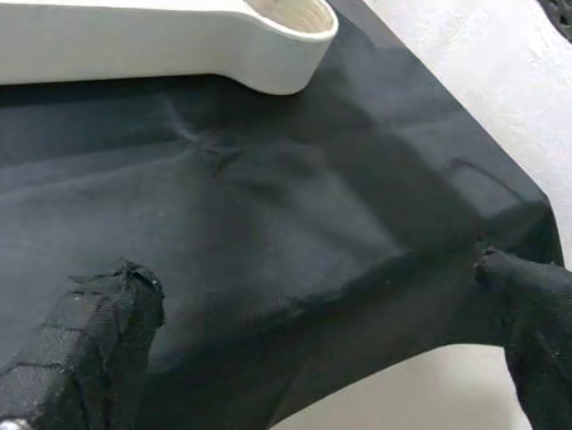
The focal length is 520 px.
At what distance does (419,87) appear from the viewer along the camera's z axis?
35.9cm

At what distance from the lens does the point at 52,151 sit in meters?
0.20

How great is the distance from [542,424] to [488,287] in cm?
2.8

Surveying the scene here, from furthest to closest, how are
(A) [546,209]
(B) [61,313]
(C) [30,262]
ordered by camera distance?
(A) [546,209]
(C) [30,262]
(B) [61,313]

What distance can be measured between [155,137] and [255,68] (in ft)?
0.22

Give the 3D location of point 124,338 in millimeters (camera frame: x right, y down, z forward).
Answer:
(-26, 20, 81)

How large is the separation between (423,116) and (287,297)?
0.615 feet

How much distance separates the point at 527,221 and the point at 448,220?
7.1cm

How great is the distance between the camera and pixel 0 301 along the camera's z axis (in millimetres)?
157

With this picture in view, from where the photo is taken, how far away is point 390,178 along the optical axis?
0.895 ft

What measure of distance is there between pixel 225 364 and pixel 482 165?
0.22 meters

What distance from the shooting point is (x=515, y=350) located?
0.09 m

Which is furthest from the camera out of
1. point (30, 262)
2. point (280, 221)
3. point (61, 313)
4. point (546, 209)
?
point (546, 209)

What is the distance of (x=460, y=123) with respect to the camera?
349 millimetres

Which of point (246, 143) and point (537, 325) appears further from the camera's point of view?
point (246, 143)

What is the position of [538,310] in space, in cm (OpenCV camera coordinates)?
(4.2, 1.6, 8.3)

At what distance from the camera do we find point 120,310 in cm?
8.0

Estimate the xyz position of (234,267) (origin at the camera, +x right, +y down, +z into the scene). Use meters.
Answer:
(-0.020, 0.020, 0.196)

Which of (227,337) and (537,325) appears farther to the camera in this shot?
(227,337)

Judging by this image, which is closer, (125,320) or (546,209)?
(125,320)

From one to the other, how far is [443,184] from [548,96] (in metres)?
0.14

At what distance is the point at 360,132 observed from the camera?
0.949 feet

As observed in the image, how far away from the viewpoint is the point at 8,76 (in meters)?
0.21
